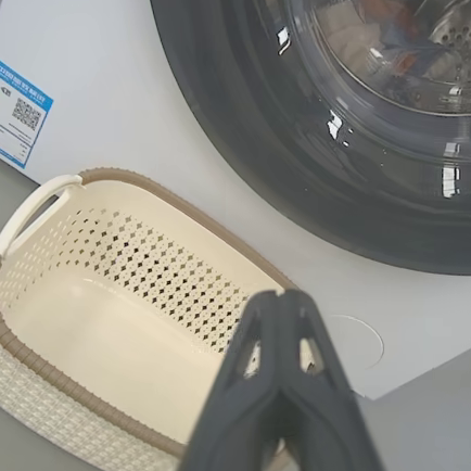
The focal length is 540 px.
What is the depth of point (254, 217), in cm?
53.8
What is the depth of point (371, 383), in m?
0.656
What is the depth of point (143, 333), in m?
0.568
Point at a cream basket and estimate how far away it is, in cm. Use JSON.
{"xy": [124, 280], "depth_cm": 57.0}
